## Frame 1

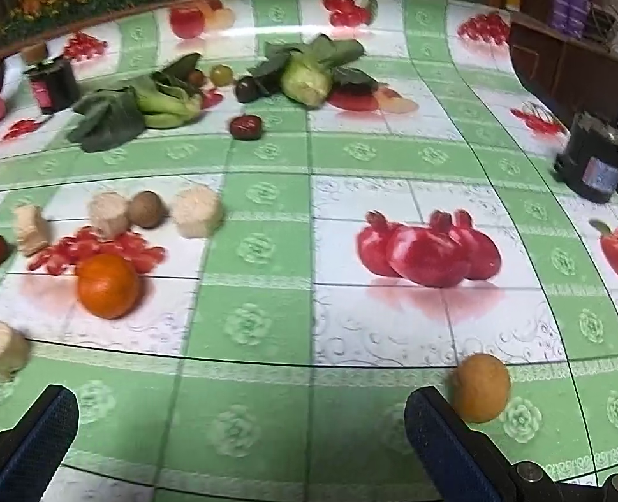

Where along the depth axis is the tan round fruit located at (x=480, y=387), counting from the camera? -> 13.6cm
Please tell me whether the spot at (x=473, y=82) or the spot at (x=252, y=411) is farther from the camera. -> the spot at (x=473, y=82)
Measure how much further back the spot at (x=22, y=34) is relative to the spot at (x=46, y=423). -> 87.4cm
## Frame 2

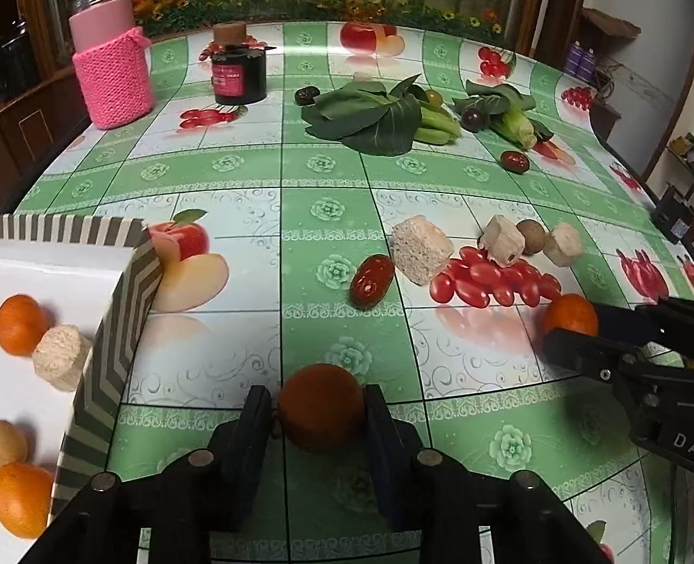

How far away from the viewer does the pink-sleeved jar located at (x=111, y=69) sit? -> 21.7cm
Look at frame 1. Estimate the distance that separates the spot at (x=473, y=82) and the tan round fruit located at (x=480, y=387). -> 41.0cm
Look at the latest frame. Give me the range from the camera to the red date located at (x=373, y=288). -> 14.8cm
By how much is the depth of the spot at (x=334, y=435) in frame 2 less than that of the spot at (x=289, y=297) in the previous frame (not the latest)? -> 9.5cm
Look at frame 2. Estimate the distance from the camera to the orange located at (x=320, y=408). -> 9.9cm
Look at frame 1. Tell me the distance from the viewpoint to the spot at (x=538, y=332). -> 18.1cm
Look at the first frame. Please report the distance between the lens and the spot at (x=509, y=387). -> 13.8cm
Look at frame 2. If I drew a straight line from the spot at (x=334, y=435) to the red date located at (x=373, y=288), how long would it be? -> 6.9cm
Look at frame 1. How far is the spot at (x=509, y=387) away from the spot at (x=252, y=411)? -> 10.7cm
